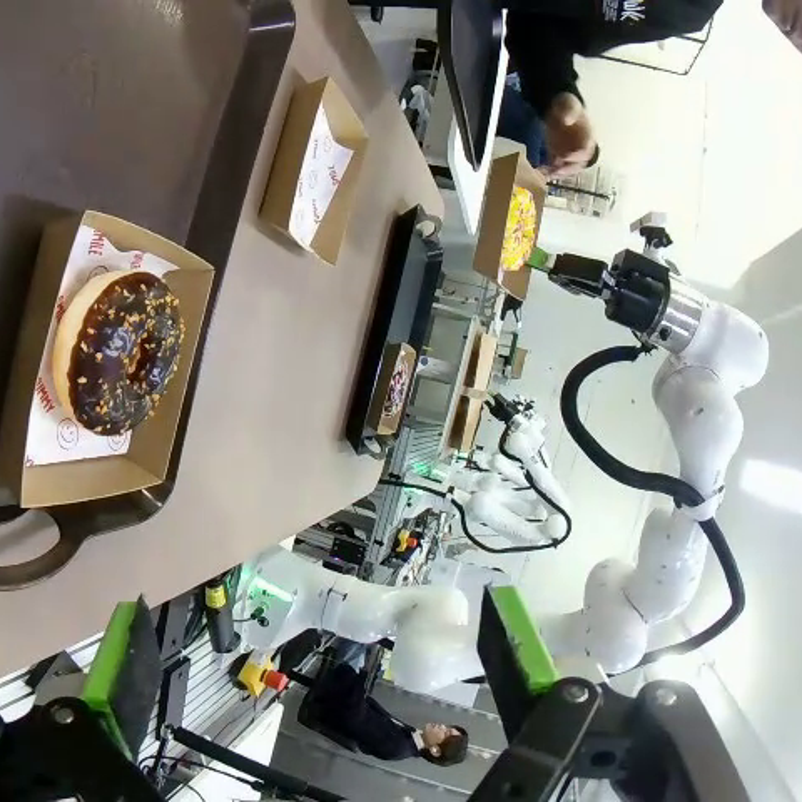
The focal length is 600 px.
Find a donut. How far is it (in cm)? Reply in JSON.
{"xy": [121, 333], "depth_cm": 29.3}
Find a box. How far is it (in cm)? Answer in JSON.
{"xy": [64, 483], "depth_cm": 30.3}
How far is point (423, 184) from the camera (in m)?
0.96
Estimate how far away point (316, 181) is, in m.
0.57
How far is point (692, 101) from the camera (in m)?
3.88
